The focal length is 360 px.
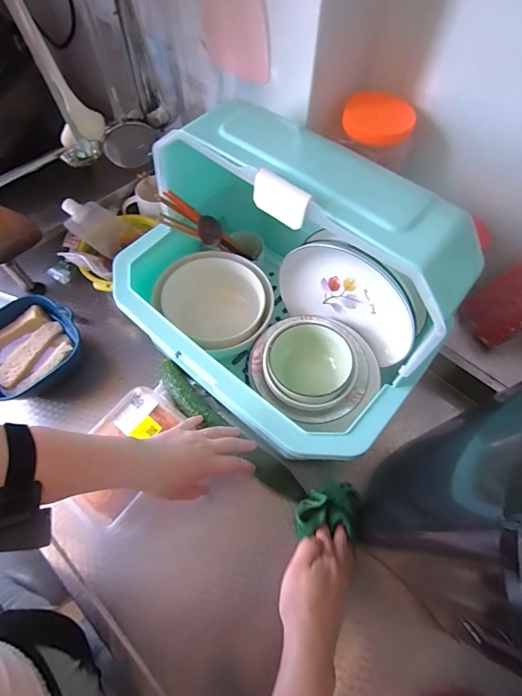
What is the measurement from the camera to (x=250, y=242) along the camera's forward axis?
633 millimetres

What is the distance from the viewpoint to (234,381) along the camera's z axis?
1.357ft

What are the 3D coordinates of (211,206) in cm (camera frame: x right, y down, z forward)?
(-8.2, -23.6, 59.6)

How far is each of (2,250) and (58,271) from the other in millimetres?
120

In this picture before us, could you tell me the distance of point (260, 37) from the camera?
0.44m

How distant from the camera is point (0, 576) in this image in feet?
1.28

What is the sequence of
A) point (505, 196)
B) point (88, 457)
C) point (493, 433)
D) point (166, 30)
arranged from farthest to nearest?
point (166, 30) > point (505, 196) > point (88, 457) > point (493, 433)

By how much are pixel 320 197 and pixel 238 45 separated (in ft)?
0.97

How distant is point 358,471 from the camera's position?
52.5 cm

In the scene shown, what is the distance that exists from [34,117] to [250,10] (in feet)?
1.67

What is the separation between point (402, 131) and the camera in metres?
0.47

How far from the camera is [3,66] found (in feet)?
2.04

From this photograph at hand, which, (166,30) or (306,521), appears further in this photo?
(166,30)

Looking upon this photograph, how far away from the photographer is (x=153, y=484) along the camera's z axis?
1.286 ft

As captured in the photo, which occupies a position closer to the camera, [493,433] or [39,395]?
[493,433]

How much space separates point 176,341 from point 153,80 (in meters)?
0.48

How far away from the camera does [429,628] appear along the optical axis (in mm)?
489

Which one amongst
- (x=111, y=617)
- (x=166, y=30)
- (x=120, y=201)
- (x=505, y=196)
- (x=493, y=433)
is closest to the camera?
(x=493, y=433)

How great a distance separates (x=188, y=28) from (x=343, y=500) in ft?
2.29

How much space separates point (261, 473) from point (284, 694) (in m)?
0.23

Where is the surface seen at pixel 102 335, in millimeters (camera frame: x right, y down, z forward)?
(-276, -22, 623)

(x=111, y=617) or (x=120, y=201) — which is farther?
(x=120, y=201)

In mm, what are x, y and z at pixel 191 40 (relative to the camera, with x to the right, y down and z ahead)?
(-101, -448, 521)
